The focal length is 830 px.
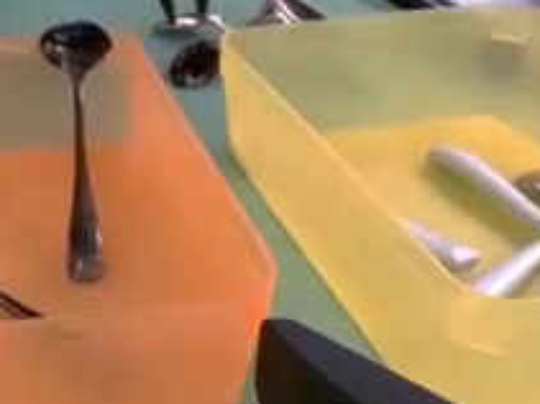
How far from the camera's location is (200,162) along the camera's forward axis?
35.2cm

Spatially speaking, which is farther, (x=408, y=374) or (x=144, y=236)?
(x=144, y=236)

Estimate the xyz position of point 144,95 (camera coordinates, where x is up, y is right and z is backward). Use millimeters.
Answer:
(56, -67, -441)

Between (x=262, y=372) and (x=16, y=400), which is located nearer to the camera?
(x=262, y=372)

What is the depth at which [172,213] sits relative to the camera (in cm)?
40.0

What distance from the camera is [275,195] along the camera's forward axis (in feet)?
1.469

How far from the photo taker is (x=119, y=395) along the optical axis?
27.7 centimetres

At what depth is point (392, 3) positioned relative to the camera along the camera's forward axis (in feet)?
2.695

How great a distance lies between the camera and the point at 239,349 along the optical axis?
0.281m

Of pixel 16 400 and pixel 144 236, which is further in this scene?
pixel 144 236

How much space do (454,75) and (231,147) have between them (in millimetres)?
143

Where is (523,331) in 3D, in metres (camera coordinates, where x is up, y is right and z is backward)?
(-0.043, 0.080, -0.297)

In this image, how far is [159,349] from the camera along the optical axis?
0.268 metres

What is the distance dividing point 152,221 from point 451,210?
15.8cm

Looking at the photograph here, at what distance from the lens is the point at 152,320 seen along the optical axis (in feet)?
0.849

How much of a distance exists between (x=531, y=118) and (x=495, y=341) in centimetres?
29.3

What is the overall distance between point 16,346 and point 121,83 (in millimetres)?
241

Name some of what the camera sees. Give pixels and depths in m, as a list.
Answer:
- trays (113, 343): 0.260 m
